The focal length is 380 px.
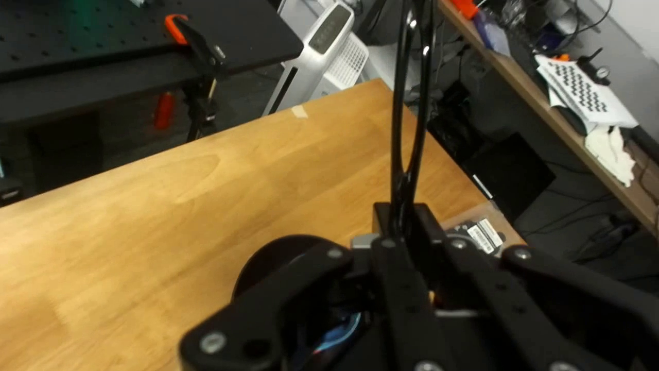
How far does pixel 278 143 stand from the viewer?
55.8 centimetres

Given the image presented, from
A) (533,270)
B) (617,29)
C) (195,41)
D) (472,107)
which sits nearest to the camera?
(533,270)

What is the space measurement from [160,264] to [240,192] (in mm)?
130

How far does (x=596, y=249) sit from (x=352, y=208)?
1.997m

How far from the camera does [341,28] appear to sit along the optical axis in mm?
1410

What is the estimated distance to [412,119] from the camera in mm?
770

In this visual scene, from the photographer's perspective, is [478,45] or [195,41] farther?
[478,45]

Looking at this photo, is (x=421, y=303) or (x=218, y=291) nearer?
(x=421, y=303)

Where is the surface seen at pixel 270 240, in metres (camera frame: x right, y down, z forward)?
(-0.075, 0.065, 0.465)

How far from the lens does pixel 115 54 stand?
0.406 m

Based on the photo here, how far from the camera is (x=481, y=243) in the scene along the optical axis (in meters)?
0.659

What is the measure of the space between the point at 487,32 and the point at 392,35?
107.7cm

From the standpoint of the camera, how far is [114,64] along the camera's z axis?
0.412 meters

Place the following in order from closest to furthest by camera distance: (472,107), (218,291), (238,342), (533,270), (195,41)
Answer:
(238,342) < (533,270) < (218,291) < (195,41) < (472,107)

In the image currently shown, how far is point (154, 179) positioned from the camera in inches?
17.21

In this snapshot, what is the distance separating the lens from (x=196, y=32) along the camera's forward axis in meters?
0.441

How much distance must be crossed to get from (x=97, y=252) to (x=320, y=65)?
1030 millimetres

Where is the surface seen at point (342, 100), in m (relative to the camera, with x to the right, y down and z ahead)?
(0.020, -0.158, 0.689)

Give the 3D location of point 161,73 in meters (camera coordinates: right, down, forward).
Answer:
(-0.195, -0.132, 0.437)

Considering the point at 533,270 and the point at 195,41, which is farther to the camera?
the point at 195,41

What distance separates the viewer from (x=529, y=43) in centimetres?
141.1

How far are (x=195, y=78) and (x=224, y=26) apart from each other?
0.116m

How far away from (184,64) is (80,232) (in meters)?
0.225
